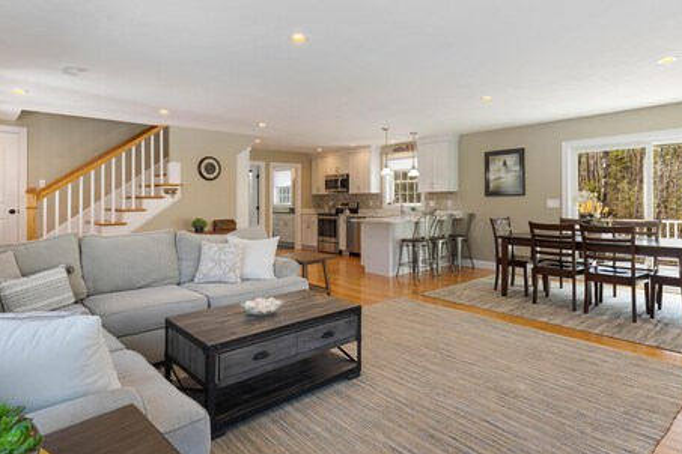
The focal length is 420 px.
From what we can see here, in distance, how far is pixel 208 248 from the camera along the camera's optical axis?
3713 millimetres

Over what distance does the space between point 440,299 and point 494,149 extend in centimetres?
315

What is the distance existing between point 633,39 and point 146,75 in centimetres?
393

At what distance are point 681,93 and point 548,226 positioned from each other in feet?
6.79

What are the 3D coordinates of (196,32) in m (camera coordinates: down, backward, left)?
(-1.33, -2.75, 0.98)

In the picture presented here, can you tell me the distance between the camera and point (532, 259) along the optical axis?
193 inches

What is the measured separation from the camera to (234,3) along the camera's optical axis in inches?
92.5

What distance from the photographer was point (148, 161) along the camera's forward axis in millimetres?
6586

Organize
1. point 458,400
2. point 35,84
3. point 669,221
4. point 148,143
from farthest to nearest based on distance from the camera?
point 148,143, point 669,221, point 35,84, point 458,400

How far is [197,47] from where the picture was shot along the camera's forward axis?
3.03 m

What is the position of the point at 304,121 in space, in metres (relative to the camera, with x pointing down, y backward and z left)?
(-1.52, -5.87, 0.52)

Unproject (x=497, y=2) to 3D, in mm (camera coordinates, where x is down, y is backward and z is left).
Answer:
(-1294, -2333, -894)

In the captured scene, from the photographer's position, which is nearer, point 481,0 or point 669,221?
point 481,0

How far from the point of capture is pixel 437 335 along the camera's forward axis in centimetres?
372

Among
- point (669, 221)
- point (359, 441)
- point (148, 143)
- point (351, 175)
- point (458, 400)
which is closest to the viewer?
point (359, 441)

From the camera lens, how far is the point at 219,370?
2.21 meters

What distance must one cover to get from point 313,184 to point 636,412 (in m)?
8.11

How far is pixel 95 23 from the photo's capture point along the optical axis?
2585mm

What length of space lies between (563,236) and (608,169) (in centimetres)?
215

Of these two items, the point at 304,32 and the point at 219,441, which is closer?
the point at 219,441

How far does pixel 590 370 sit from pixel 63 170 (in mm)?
7002

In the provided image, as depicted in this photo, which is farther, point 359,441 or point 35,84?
point 35,84

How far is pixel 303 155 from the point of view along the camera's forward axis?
32.6ft
